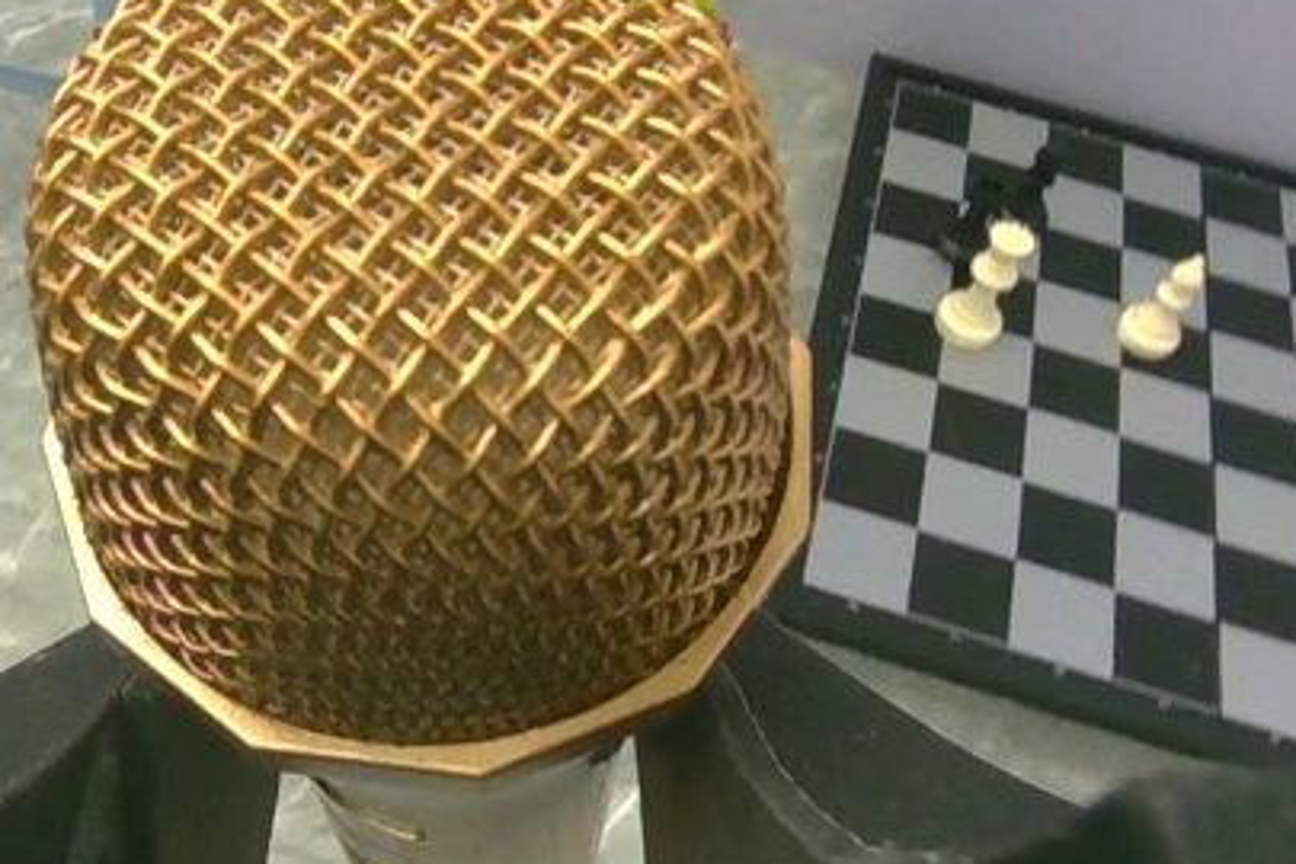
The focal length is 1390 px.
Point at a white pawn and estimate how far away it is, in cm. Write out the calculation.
Position in the image: (971, 312)
Edge pixels: (953, 343), (1030, 229)
Apparent span = √((1030 − 953)² + (343 − 229)²) = 138 px
Physical span ≈ 5.5 cm
Distance = focal length × physical span / apparent span = 1390 × 5.5 / 138 = 55.4 cm
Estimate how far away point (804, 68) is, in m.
0.680
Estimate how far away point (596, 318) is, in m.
0.075
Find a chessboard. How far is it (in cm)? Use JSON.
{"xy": [1252, 552], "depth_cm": 50.1}
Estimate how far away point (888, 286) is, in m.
0.567
